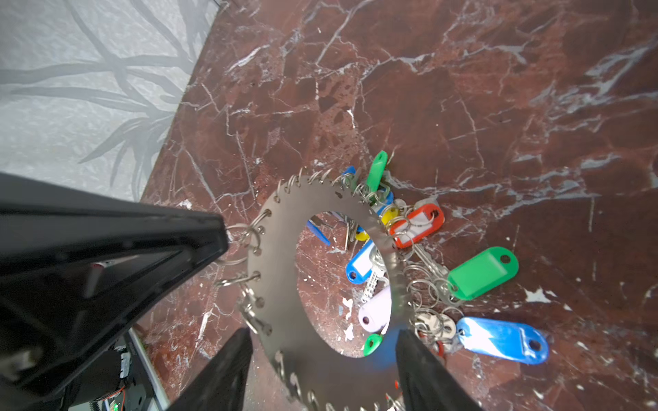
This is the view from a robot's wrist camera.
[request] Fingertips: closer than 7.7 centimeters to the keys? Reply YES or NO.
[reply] NO
